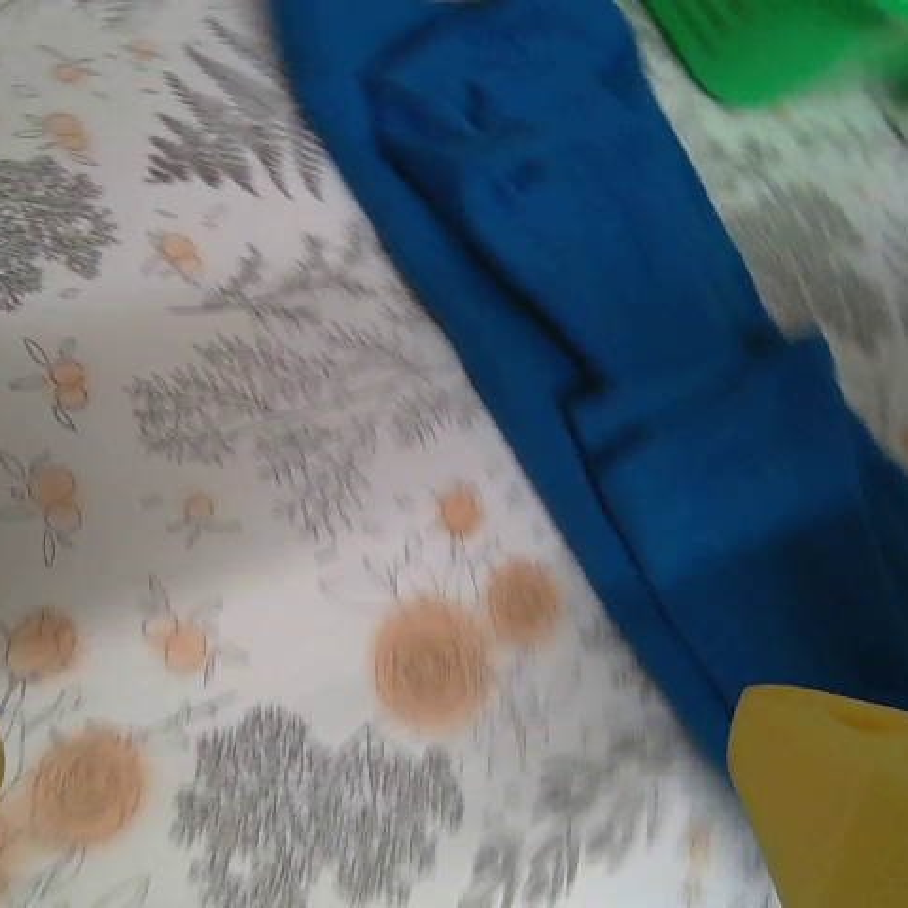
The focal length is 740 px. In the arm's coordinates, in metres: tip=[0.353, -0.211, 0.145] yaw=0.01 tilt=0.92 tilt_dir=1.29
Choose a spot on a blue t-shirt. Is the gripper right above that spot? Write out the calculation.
Blue t-shirt: pixel (647, 322)
Where the gripper would land: (205, 756)
Error right in the picture: about 0.155 m
Error up in the picture: about 0.153 m
Picture right, in the arm's axes = (cos(yaw), sin(yaw)) = (cos(0.01), sin(0.01)) = (1.000, 0.010)
Picture up, in the arm's axes = (-sin(yaw), cos(yaw)) = (-0.010, 1.000)
Move = error right * picture right + error up * picture up = 0.155 * (1.000, 0.010) + 0.153 * (-0.010, 1.000) = (0.153, 0.155) m
Target = tip + move = (0.353, -0.211) + (0.153, 0.155) = (0.506, -0.056) m
Length of the move = sqrt(0.153^2 + 0.155^2) = 0.218 m
Lined up (within 0.02 m)? 0.218 >= 0.02, so no
